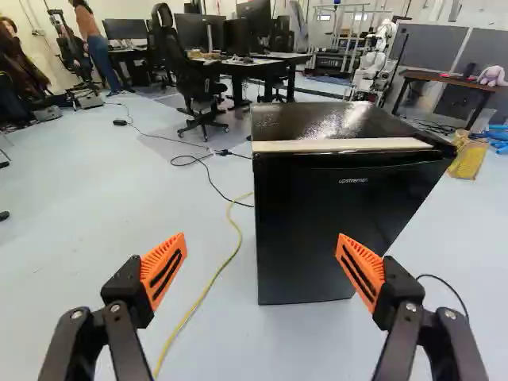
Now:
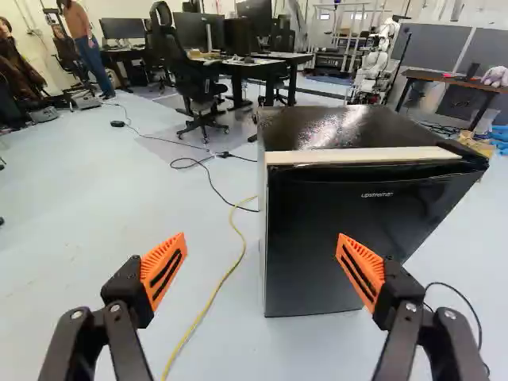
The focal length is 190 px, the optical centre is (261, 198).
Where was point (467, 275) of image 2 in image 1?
[457, 269]
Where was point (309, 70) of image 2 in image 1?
[310, 70]
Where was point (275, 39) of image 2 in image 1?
[275, 39]
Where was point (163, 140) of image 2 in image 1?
[164, 139]
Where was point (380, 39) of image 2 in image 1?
[377, 39]
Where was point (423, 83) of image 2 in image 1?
[420, 83]
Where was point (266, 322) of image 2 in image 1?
[260, 310]
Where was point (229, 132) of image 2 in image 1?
[229, 130]
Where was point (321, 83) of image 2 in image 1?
[320, 83]
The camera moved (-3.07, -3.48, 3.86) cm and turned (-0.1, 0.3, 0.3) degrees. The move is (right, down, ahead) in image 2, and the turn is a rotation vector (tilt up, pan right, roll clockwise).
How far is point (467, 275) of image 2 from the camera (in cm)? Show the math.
Match in image 1: (457, 269)
Lens distortion: too large to triangulate
Depth by eye ≈ 100.8 cm
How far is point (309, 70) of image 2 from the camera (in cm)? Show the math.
Match in image 1: (310, 70)
Lens distortion: small
Without the rotation = (310, 70) rotated by (0.1, -0.3, -0.3) degrees = (308, 69)
Shift in x = 308 - 309 = -1 px, too small to triangulate
Depth by eye ≈ 584.7 cm
